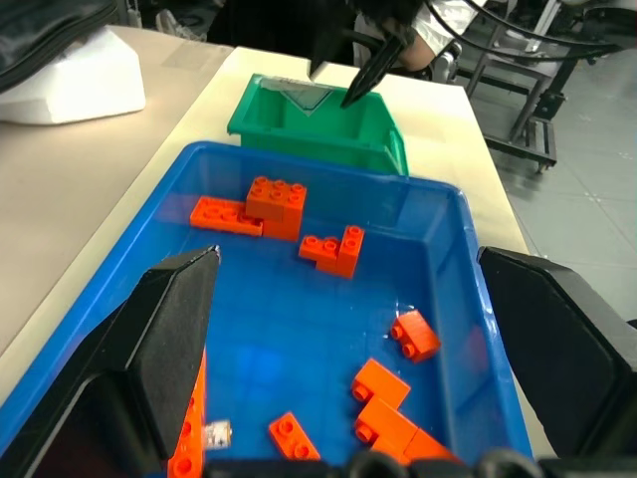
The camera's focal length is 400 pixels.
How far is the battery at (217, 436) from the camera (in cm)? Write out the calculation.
Actual size ≈ 1.3 cm
Edge pixels: (216, 422), (219, 448)
Size in pixels = sqrt((219 - 216)^2 + (448 - 422)^2) = 26 px
Depth = focal length * actual size / size in pixels = 400 * 1.3 / 26 = 20.0 cm
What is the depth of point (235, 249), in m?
0.312
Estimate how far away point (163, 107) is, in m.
0.472
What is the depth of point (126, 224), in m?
0.319
